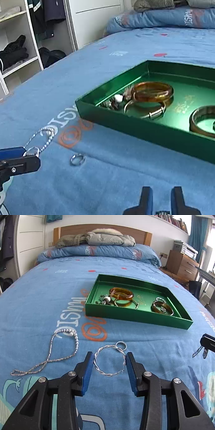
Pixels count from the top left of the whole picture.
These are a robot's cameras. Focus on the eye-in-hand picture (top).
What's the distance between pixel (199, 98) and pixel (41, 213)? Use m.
About 0.300m
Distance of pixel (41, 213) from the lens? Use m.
About 0.196m
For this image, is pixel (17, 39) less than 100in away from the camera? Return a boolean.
True
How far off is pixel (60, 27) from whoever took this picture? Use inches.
About 61.4in
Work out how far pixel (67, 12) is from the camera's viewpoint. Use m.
About 1.437m
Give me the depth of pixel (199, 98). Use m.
About 0.306m
